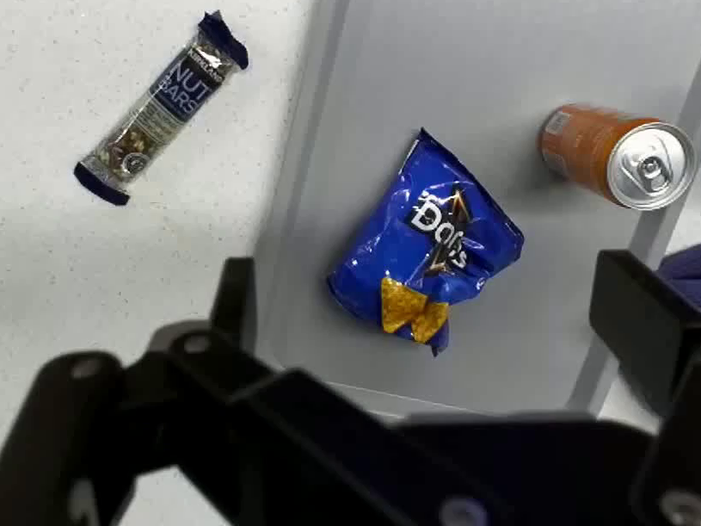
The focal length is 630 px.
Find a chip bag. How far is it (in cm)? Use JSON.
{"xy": [436, 240], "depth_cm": 44.9}
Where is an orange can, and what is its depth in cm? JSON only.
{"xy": [624, 154], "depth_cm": 37.7}
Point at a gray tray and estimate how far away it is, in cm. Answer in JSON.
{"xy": [505, 10], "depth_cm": 45.3}
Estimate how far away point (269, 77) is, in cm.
46.3
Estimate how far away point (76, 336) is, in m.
0.512
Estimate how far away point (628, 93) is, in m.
0.471
